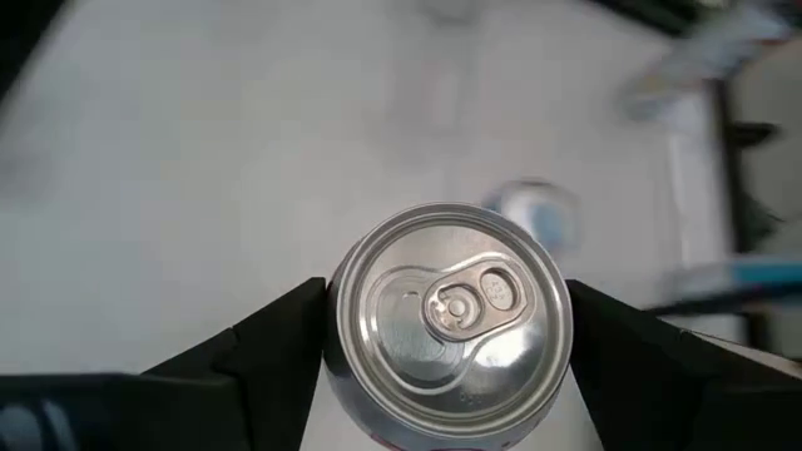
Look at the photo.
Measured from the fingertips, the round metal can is 21 millimetres away.
